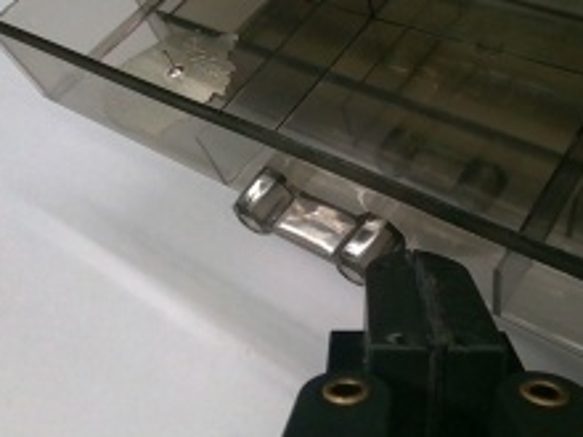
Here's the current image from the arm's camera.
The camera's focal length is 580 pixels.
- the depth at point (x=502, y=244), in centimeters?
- 7.8cm.
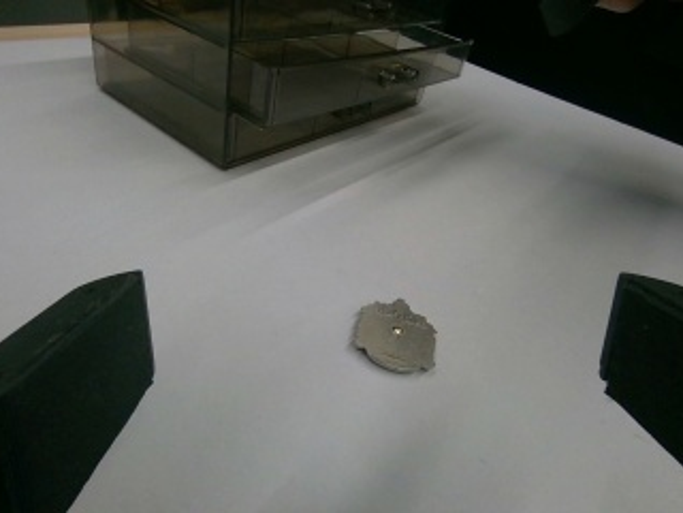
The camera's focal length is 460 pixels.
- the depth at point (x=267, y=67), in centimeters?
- 23.5cm.
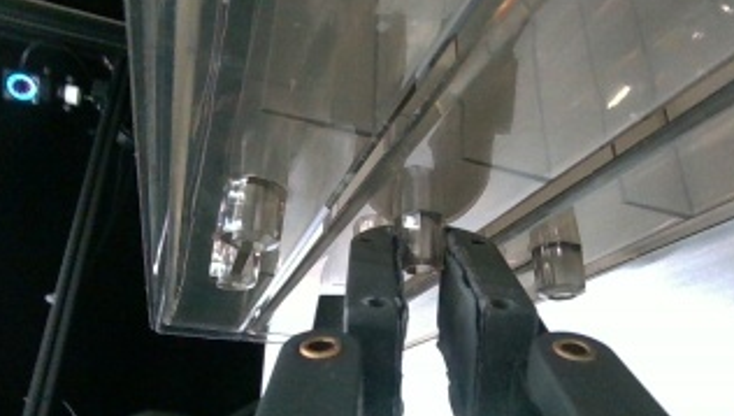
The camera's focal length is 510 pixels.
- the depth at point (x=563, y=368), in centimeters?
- 6.2cm.
